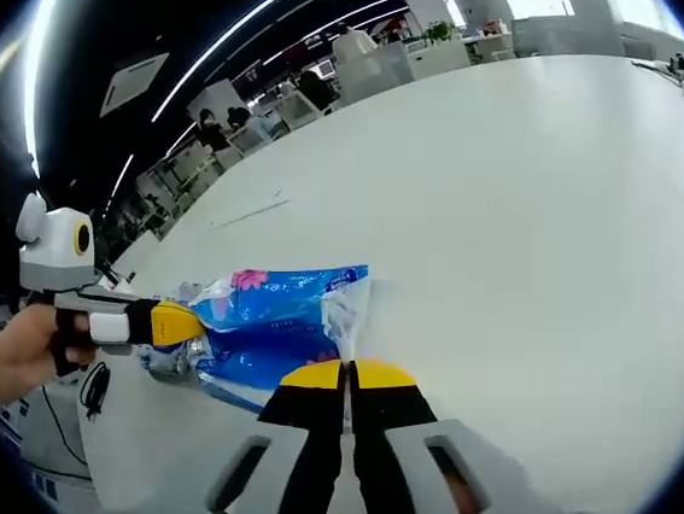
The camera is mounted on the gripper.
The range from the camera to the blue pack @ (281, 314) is 0.153 m.
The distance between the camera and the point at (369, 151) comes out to 0.342 m.
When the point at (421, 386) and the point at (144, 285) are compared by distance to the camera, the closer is the point at (421, 386).
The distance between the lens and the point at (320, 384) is 0.086 m.
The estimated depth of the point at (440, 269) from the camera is 0.150 m.
